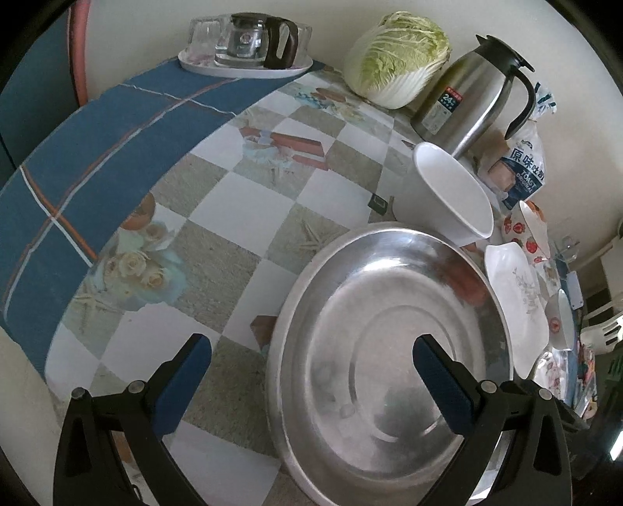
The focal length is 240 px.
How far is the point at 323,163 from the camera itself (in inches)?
9.04

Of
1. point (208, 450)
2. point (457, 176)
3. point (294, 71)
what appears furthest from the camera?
point (294, 71)

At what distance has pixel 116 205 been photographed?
145mm

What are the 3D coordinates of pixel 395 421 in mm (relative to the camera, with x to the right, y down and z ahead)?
(63, 114, 142)

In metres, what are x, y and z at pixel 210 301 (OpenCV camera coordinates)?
(-0.064, 0.022, 0.143)

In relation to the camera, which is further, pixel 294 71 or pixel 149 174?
pixel 294 71

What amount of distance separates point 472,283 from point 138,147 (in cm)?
35.9

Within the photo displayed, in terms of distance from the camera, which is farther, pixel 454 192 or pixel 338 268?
pixel 454 192

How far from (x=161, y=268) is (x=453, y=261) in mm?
240

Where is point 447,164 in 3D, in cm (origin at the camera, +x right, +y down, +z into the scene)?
(15.6, -11.8, 22.1)

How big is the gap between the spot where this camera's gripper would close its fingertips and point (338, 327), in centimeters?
3.7

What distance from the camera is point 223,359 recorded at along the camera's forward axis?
131 millimetres

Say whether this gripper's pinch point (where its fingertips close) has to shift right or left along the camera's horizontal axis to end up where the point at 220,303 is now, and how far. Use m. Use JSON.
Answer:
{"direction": "left", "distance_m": 0.058}

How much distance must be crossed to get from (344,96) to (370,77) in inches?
2.31

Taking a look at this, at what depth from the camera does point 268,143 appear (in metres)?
0.220

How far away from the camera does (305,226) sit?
189 mm

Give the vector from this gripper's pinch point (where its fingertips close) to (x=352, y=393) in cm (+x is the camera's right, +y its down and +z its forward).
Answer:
(2.8, 5.1, 1.4)

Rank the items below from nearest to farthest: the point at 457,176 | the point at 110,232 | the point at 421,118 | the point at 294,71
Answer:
the point at 110,232, the point at 457,176, the point at 294,71, the point at 421,118

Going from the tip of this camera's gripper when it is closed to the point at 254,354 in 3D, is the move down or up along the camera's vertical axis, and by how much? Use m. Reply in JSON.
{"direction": "down", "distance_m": 0.019}

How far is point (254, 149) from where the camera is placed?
0.210m

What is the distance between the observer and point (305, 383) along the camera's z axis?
137 mm

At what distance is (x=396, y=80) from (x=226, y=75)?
27.0cm

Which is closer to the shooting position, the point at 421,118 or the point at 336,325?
the point at 336,325

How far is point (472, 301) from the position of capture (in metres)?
0.196

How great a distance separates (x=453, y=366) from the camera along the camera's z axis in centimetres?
7.5

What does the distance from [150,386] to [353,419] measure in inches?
5.06

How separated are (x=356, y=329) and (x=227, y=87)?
34.9cm
